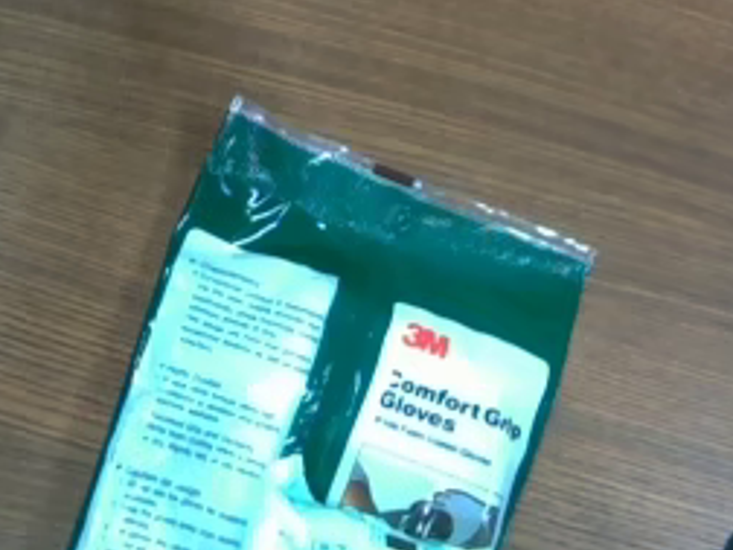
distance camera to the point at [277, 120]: 32.3 centimetres
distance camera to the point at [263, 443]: 29.3 centimetres
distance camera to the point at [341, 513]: 27.6 centimetres
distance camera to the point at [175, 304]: 29.3 centimetres
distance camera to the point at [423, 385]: 30.9 centimetres
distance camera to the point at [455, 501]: 30.9 centimetres
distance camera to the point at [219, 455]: 28.9 centimetres
